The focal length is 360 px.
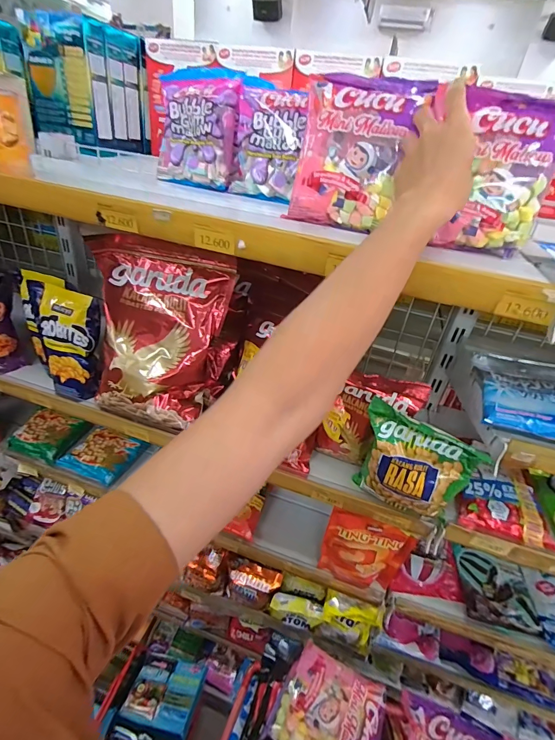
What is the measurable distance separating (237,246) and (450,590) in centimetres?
73.8

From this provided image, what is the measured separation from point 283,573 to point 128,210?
765mm

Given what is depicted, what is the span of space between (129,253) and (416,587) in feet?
2.660

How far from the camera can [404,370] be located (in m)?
0.792

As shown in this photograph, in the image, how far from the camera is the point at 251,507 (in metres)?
0.745

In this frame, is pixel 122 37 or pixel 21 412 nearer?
pixel 122 37

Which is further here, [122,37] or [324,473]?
[122,37]

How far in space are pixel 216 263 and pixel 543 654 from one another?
2.812 ft

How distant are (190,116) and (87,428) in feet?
2.401

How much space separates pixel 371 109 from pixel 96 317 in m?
0.501

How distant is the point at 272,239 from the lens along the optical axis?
41.0cm

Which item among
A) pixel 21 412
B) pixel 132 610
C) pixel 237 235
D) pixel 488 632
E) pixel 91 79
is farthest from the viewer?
pixel 21 412

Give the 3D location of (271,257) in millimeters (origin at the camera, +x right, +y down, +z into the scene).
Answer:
(-7, -131, 423)

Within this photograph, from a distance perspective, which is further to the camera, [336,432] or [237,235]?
[336,432]

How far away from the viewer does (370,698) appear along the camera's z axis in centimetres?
57.0

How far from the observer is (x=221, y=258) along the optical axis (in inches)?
22.56

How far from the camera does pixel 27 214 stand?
95.4cm

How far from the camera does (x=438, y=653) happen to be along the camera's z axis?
2.435 feet

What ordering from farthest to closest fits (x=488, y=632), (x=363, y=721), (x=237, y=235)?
(x=488, y=632)
(x=363, y=721)
(x=237, y=235)

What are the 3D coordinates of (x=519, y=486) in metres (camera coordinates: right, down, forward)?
(0.384, 0.186, 0.575)

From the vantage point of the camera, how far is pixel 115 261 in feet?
2.016

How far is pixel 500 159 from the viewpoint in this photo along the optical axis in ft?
1.349

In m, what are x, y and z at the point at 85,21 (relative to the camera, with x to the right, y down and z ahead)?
(-0.423, -0.769, 0.799)
